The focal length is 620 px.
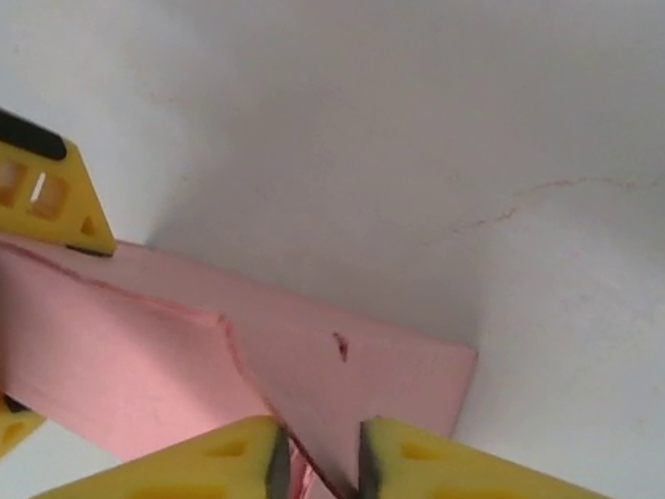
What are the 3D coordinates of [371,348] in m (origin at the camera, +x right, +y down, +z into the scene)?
(0.009, 0.022, 0.143)

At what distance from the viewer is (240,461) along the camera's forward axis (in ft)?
0.248

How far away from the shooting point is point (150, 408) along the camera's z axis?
12.9 centimetres

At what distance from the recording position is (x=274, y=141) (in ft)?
0.859

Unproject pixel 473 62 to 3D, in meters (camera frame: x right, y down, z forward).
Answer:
(0.052, -0.070, 0.230)

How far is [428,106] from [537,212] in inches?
2.30

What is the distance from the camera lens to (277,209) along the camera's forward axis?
25.5cm

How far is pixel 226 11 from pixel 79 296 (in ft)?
0.638

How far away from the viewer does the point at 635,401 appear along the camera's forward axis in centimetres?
18.7

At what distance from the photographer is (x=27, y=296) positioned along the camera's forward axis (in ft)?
0.487

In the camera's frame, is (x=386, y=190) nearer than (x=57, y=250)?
No

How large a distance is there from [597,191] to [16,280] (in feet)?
0.572

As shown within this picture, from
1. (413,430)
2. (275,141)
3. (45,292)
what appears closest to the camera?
(413,430)

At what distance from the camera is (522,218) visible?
212mm

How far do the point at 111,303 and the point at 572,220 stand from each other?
0.482 ft

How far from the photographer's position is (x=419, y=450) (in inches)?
3.19

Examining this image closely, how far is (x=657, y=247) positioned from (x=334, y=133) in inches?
4.88

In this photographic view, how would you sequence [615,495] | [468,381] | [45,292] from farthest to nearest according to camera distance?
[468,381] > [615,495] > [45,292]

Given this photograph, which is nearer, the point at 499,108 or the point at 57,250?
the point at 57,250

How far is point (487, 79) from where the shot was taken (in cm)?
22.7

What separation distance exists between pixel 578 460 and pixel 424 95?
13.6 centimetres

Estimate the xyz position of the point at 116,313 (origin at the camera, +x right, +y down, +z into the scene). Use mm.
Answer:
(-46, 14, 132)
